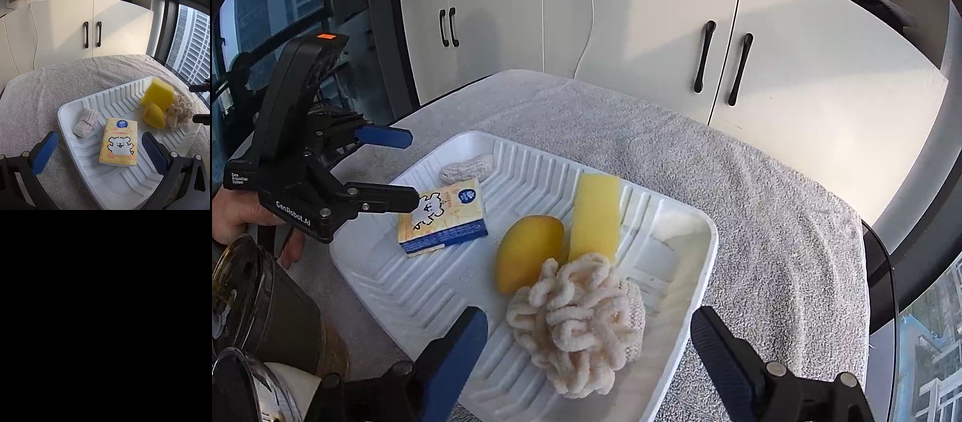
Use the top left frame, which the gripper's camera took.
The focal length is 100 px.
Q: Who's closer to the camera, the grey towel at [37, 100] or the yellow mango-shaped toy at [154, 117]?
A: The yellow mango-shaped toy
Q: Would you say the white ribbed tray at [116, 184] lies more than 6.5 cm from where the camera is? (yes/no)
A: Yes
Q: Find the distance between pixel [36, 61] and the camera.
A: 34.6 cm
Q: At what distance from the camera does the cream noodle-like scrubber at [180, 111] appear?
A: 16.5 cm
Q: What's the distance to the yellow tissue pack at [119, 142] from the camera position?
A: 13.8 cm
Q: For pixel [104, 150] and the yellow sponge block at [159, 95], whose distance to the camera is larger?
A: The yellow sponge block at [159, 95]
